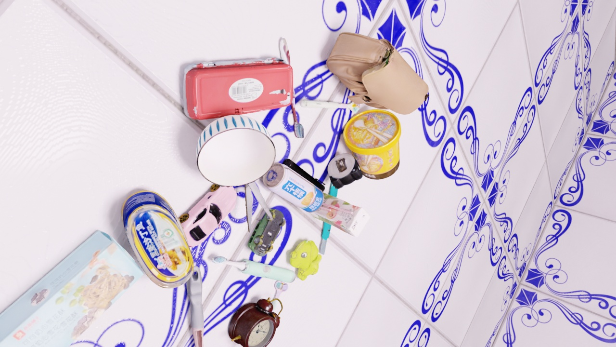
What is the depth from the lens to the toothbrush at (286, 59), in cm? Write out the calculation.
Edge pixels: (282, 37), (299, 138)
True size parallel to the image plane ≈ 18.3 cm
Size in pixels = √((299 − 282)² + (138 − 37)²) = 102 px
Focal length ≈ 440 px
Depth = focal length × true size ÷ size in pixels = 440 × 18.3 ÷ 102 = 78.9 cm
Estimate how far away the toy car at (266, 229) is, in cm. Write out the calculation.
Edge pixels: (278, 210), (255, 254)
True size parallel to the image plane ≈ 9.2 cm
Size in pixels = √((278 − 255)² + (254 − 210)²) = 50 px
Depth = focal length × true size ÷ size in pixels = 440 × 9.2 ÷ 50 = 81.0 cm
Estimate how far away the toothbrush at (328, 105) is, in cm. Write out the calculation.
Edge pixels: (299, 101), (360, 108)
True size parallel to the image plane ≈ 12.1 cm
Size in pixels = √((360 − 299)² + (108 − 101)²) = 61 px
Depth = focal length × true size ÷ size in pixels = 440 × 12.1 ÷ 61 = 87.3 cm
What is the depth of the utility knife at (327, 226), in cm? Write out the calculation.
Edge pixels: (334, 186), (321, 254)
True size parallel to the image plane ≈ 15.4 cm
Size in pixels = √((334 − 321)² + (254 − 186)²) = 69 px
Depth = focal length × true size ÷ size in pixels = 440 × 15.4 ÷ 69 = 98.2 cm
